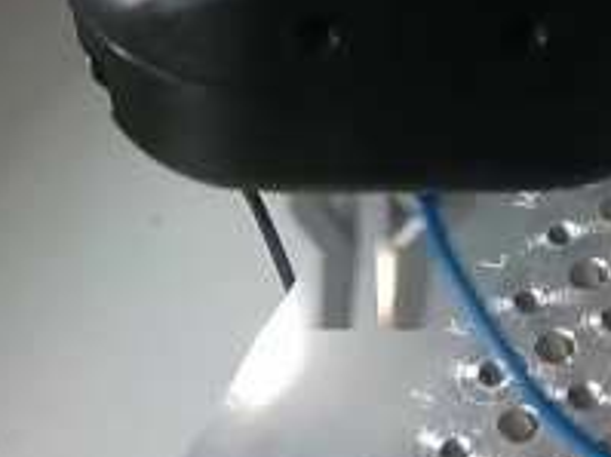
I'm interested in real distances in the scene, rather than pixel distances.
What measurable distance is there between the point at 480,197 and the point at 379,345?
0.05m

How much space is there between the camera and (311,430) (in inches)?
8.25

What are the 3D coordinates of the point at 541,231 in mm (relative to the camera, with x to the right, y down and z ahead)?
(56, 1, 222)

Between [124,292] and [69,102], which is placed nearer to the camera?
[124,292]

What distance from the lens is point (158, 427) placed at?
3.743 feet

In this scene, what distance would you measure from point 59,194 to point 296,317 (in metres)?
1.40

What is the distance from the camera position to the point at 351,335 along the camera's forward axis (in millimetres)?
224

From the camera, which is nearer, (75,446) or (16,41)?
(75,446)

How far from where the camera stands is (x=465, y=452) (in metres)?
0.19

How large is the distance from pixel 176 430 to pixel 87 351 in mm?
226

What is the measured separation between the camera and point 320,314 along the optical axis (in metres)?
0.23

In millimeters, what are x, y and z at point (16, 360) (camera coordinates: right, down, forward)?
(-412, 189, 1327)

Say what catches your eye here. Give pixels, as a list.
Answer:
- cable (560, 424)

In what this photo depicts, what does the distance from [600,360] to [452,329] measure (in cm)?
3.4

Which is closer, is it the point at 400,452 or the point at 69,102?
the point at 400,452

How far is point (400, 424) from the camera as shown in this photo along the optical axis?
201mm

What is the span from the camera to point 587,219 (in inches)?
8.62

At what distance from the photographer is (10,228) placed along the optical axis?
1.56 m
